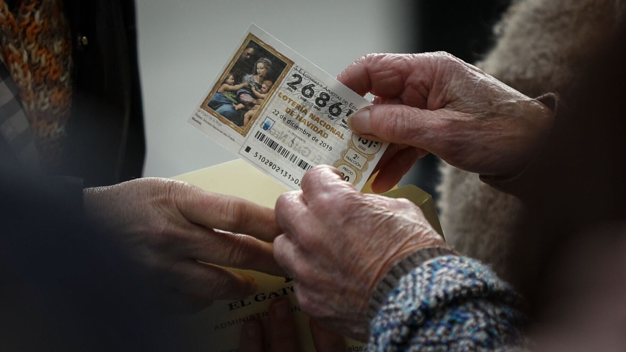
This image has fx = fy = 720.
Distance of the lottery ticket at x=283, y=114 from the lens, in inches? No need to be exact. 17 in
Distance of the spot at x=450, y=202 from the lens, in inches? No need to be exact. 22 in
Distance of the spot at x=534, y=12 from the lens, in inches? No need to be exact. 21 in
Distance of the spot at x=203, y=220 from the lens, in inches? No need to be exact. 16 in
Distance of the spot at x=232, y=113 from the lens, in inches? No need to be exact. 17 in
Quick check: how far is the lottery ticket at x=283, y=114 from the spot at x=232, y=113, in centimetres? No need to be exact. 3 cm
